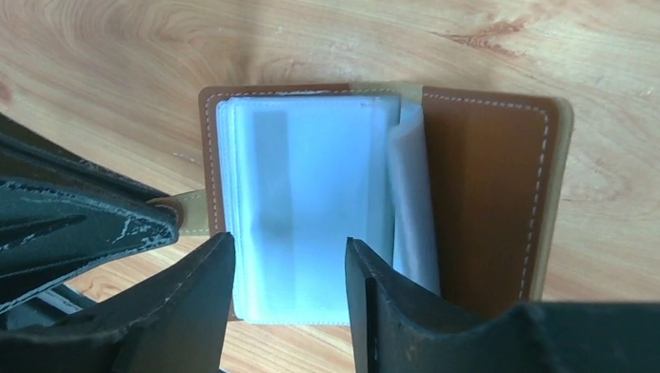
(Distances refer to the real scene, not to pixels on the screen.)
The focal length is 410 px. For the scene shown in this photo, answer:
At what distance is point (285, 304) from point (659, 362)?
0.150 m

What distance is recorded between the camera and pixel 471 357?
0.046m

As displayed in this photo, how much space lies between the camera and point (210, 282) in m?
0.111

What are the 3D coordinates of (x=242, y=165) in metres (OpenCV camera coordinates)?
(-0.033, -0.008, 0.154)

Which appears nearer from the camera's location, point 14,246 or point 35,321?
point 14,246

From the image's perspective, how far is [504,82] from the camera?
0.148 metres

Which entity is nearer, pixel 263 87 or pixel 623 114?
pixel 623 114

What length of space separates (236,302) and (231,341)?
0.062 m

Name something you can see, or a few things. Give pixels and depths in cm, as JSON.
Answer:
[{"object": "wood-grain table", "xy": [95, 26], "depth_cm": 19.6}]

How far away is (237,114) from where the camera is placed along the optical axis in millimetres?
148

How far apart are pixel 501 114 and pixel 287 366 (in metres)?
0.163

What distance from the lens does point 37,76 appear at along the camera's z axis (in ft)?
0.710

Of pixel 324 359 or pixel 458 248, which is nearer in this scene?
pixel 458 248

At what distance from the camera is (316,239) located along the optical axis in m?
0.162

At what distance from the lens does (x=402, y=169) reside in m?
0.142

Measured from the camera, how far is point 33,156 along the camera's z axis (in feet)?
0.408

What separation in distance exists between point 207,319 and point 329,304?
0.072 meters

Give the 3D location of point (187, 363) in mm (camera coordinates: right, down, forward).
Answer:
(-32, 40, 90)
